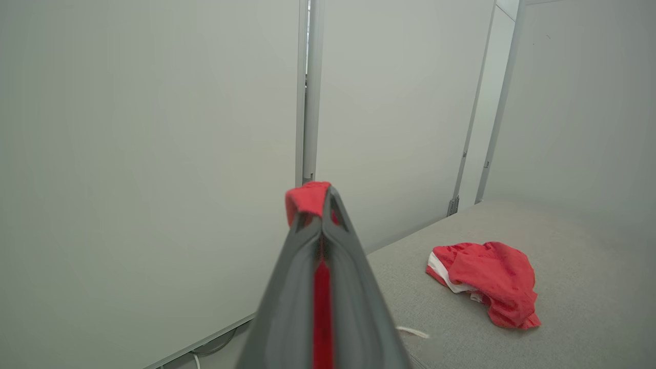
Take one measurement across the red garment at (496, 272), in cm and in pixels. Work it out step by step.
Actual size ≈ 12.8 cm
Edge pixels: (476, 300), (515, 249)
Size in pixels = √((515 - 476)² + (300 - 249)²) = 64 px
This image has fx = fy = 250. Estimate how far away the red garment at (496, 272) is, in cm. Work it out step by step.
Distance = focal length · actual size / size in pixels = 250 · 12.8 / 64 = 50.0 cm
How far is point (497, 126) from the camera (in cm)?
127.1
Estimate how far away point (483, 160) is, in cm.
135.6
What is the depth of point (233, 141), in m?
0.600
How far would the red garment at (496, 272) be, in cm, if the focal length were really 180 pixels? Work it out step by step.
Distance = focal length · actual size / size in pixels = 180 · 12.8 / 64 = 36.0 cm
